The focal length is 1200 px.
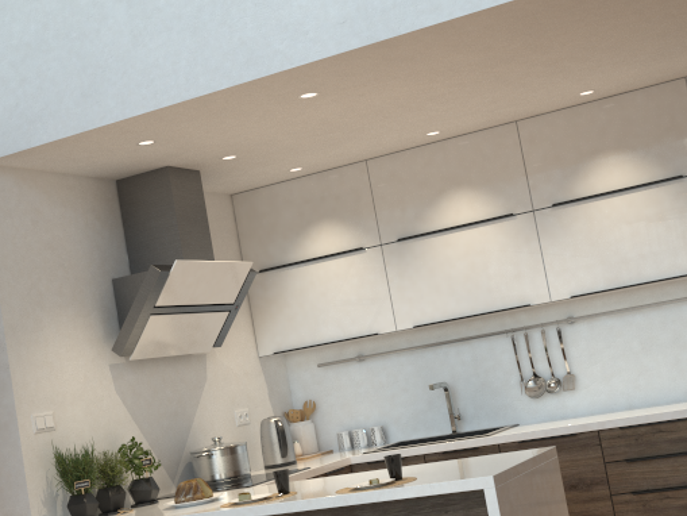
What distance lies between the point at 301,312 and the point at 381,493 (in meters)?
2.56

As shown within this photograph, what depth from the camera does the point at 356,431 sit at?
22.2ft

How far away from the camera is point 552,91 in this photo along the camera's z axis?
5.60m

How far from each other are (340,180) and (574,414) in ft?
5.81

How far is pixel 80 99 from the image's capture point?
478 centimetres

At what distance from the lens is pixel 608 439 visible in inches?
224

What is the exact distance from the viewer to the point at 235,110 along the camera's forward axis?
4.87 metres

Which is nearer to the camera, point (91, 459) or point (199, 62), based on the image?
point (199, 62)

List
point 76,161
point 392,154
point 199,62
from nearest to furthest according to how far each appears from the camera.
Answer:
point 199,62, point 76,161, point 392,154

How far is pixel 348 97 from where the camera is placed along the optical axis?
197 inches

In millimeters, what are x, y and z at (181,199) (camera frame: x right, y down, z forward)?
(-786, -285, 5788)

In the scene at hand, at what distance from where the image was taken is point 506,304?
6.18 meters

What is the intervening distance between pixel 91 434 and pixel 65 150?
1.27 metres

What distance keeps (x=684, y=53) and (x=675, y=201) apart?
2.70ft

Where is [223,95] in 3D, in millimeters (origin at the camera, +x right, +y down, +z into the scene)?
(-462, -625, 4591)

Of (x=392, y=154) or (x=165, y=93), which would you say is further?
(x=392, y=154)

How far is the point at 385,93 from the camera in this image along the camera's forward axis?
5.05 m

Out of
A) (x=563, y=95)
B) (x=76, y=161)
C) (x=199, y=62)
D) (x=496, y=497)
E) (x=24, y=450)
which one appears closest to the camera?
(x=496, y=497)

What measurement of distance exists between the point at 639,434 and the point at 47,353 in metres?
2.73

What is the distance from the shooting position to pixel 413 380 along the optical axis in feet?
22.1

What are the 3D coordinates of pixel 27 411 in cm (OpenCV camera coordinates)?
(-132, 64, 496)

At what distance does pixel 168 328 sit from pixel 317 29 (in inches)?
76.9
